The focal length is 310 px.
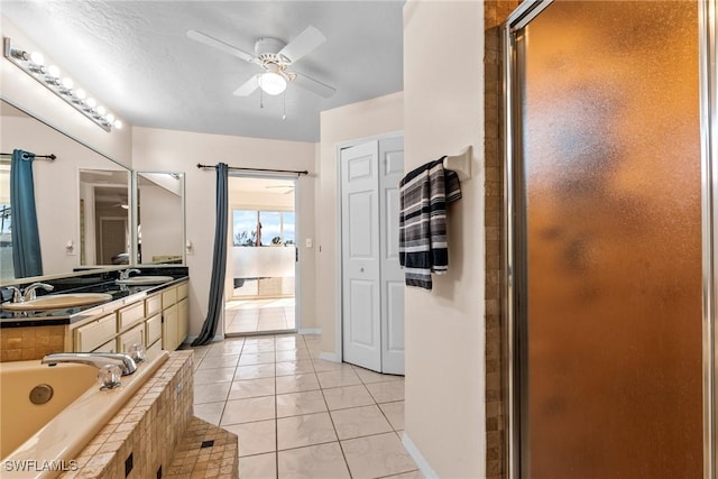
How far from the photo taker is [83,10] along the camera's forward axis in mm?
1816

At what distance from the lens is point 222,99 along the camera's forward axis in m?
2.95

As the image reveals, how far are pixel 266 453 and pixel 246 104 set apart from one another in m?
2.91

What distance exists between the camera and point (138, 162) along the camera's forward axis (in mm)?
3641

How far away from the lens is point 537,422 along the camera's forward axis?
3.50ft

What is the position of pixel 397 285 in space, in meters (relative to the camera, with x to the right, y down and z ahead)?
(0.35, 0.41, 2.78)

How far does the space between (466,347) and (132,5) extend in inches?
99.5

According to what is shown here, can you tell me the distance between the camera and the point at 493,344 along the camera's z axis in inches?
45.9

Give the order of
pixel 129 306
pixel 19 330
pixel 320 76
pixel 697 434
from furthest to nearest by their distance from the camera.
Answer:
pixel 320 76 > pixel 129 306 > pixel 19 330 > pixel 697 434

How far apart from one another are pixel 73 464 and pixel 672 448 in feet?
4.51

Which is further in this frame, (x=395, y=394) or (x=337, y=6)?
(x=395, y=394)

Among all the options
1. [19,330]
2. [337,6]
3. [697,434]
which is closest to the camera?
[697,434]

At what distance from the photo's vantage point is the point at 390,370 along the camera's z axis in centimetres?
278

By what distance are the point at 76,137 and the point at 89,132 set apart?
0.24 meters

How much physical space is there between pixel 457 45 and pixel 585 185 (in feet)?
2.73

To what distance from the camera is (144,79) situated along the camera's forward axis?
2.57 metres

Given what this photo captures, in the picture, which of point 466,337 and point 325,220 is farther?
point 325,220

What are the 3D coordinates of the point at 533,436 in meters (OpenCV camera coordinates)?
(0.61, 0.69, 1.08)

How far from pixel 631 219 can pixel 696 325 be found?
0.26 m

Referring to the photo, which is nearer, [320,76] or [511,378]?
[511,378]

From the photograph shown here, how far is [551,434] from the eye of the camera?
1.01 metres

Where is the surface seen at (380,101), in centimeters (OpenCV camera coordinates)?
(21, -129, 292)

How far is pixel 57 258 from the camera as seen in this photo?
2266mm
